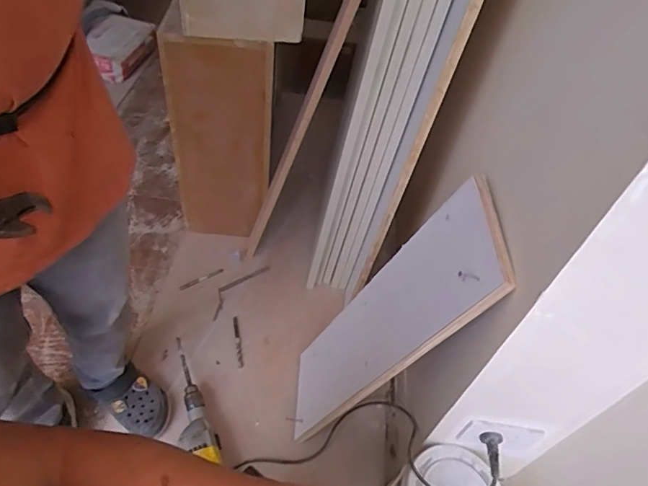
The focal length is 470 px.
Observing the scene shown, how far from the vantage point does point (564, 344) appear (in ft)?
1.941

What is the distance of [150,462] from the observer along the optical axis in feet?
1.265

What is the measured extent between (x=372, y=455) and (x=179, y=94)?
906 mm

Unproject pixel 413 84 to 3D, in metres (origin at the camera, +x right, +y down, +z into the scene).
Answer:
(0.161, -0.290, 0.864)

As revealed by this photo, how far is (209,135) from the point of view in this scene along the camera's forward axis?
1131 millimetres

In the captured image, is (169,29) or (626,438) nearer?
(626,438)

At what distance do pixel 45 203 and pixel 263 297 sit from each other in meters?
0.893

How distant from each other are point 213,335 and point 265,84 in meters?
0.614

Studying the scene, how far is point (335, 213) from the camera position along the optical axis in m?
1.089

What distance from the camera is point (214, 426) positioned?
0.957 metres

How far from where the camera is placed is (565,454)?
0.797m

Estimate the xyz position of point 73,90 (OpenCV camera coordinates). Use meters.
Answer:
(-0.234, -0.143, 0.418)

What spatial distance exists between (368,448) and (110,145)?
837 millimetres

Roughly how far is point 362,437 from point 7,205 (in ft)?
2.889

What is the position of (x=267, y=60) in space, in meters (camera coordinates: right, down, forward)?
(-0.121, -0.387, 0.978)

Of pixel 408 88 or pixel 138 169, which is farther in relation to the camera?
pixel 138 169

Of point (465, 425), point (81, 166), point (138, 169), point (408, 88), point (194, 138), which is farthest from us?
point (138, 169)

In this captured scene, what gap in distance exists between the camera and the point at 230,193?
125.9 cm

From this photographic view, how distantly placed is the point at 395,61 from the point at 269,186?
52.1 cm

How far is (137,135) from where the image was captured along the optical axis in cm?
161.6

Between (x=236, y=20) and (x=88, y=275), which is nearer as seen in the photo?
(x=88, y=275)

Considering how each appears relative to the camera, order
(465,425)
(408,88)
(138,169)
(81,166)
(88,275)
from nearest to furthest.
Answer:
(81,166)
(88,275)
(465,425)
(408,88)
(138,169)

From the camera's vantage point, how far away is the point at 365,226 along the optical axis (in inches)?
44.34
